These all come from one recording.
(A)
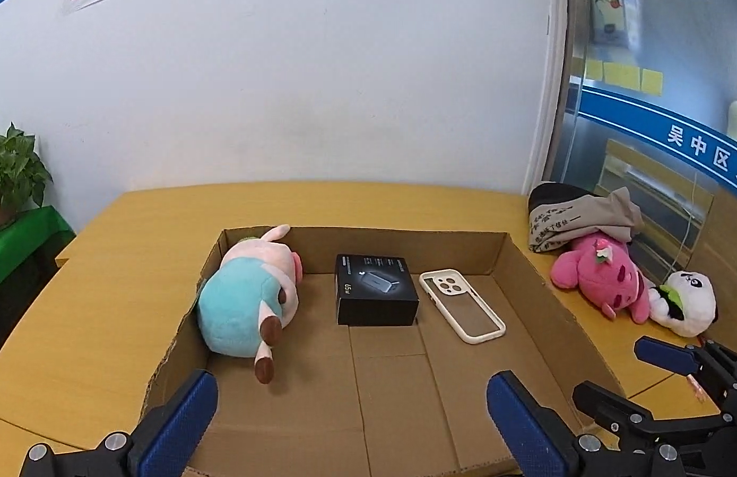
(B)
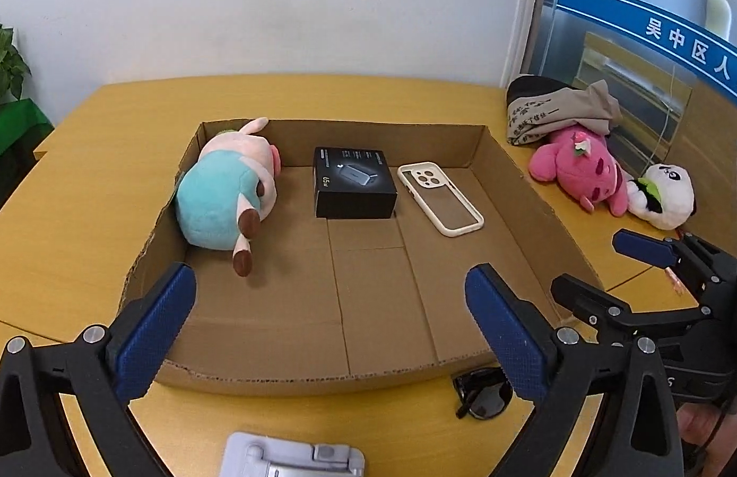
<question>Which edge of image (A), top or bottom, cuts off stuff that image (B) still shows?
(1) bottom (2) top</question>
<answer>(1) bottom</answer>
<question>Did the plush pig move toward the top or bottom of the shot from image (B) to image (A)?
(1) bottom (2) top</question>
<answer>(1) bottom</answer>
